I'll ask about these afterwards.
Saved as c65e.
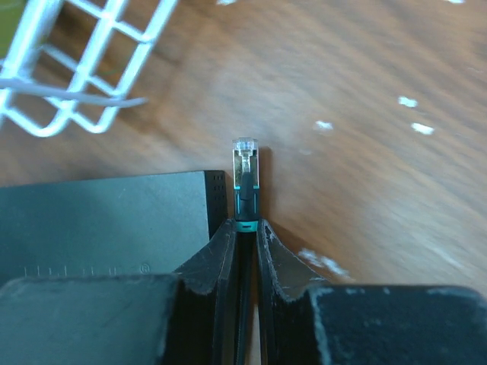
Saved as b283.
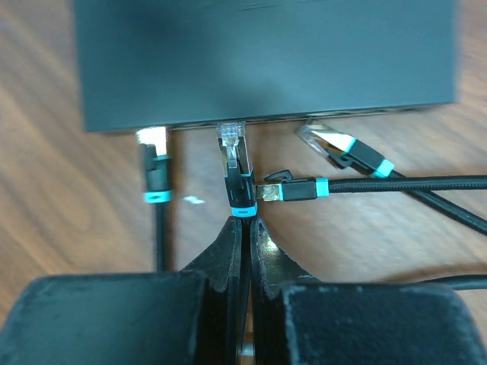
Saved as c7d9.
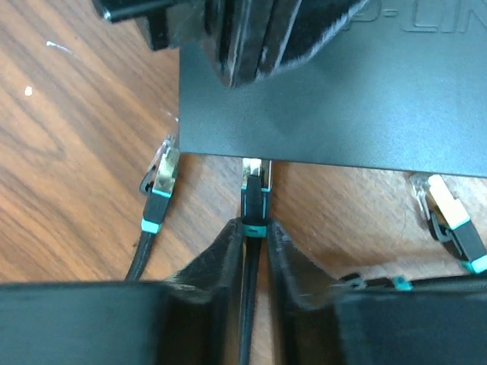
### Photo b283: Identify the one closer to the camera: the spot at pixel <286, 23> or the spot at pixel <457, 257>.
spot at pixel <286, 23>

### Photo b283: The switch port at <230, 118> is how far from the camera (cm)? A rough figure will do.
13

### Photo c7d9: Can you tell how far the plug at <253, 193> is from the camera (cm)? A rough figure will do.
14

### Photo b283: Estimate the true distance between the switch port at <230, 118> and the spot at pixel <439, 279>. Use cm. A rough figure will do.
13

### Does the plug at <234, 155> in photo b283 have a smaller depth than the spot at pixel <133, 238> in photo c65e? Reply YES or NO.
YES

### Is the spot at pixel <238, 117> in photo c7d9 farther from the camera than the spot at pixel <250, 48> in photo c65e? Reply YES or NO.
NO

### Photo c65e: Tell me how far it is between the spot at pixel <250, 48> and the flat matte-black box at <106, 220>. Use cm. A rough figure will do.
11

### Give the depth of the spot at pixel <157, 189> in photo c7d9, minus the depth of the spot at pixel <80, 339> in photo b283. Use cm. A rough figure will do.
12

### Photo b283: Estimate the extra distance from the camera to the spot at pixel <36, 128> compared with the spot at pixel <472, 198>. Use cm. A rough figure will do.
3

